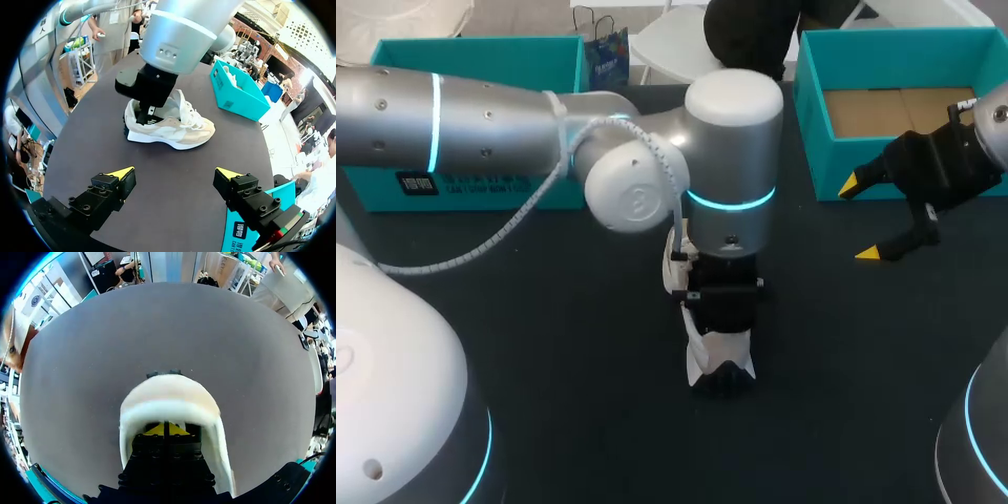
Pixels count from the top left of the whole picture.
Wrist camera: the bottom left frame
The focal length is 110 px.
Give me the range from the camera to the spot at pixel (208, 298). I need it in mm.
202 millimetres.
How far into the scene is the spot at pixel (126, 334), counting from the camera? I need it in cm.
18.1 centimetres.
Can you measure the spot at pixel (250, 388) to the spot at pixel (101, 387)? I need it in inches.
10.1 inches.
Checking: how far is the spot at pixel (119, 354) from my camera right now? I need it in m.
0.173 metres.
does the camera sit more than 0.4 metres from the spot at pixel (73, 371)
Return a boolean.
False
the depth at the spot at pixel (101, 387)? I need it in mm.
163 millimetres.
